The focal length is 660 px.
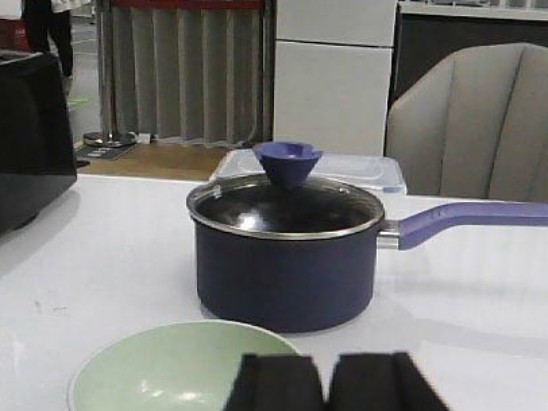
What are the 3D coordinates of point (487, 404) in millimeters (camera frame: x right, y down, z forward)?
(152, 142, 462)

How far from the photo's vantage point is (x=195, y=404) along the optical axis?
1.497ft

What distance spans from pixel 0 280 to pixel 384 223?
35.5 centimetres

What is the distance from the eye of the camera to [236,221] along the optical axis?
54.3cm

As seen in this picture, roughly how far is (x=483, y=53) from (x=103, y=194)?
1.078 m

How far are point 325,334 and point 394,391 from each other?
1.484ft

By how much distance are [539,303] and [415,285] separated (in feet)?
0.385

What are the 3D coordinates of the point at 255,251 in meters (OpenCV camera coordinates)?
(-0.014, 0.036, 0.515)

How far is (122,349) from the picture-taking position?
1.412 feet

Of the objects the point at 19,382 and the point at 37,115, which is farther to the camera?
the point at 37,115

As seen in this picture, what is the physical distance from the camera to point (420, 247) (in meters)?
0.739

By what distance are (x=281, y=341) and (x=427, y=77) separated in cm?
130.8

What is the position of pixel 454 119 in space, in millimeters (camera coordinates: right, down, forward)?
(440, -211, 1610)

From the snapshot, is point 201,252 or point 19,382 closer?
point 19,382

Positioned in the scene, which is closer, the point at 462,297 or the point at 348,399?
the point at 348,399

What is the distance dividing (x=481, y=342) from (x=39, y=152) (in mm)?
522

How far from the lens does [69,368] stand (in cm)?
49.5

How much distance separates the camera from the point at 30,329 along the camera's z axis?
0.549m

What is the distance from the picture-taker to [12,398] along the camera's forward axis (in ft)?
1.507

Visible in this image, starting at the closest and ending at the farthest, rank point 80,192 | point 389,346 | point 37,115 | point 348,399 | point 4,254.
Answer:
point 348,399
point 389,346
point 4,254
point 37,115
point 80,192

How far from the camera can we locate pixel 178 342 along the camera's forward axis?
450 millimetres

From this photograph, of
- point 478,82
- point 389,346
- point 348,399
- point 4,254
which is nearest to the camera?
point 348,399

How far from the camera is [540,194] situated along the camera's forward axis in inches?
58.11
